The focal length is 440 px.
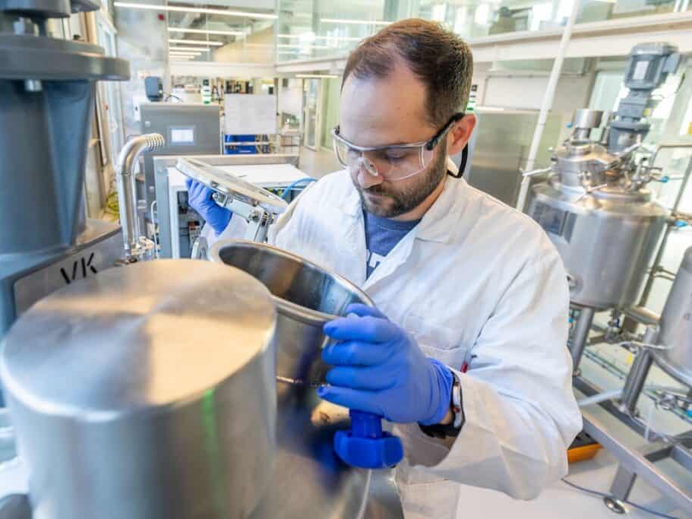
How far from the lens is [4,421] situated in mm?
351

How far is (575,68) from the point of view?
3.06 meters

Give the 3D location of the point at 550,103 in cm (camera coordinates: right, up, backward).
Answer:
(108, 82, -233)

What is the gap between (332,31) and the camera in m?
5.54

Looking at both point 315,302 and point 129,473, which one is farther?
point 315,302

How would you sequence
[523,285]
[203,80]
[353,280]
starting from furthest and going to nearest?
[203,80] > [353,280] > [523,285]

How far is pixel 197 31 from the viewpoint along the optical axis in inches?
347

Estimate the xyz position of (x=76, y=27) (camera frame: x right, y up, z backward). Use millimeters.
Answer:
(-1903, 1636, -3156)

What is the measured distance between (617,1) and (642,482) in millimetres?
2258

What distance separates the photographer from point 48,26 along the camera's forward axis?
0.36m

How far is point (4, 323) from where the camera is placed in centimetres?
35

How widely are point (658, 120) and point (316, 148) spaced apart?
5608 millimetres

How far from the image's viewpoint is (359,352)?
485 millimetres

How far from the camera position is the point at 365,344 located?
0.49 m

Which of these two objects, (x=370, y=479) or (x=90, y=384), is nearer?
(x=90, y=384)

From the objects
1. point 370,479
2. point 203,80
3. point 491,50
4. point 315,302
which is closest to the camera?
point 370,479

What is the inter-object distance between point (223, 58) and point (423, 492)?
11293 mm

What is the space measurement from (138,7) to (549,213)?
6.29 meters

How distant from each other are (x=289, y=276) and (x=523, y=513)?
179 cm

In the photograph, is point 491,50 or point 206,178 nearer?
point 206,178

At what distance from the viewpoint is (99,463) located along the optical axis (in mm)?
217

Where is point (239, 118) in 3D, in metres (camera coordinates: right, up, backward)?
(-0.86, 1.14, -3.59)

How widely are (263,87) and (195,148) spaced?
6892mm
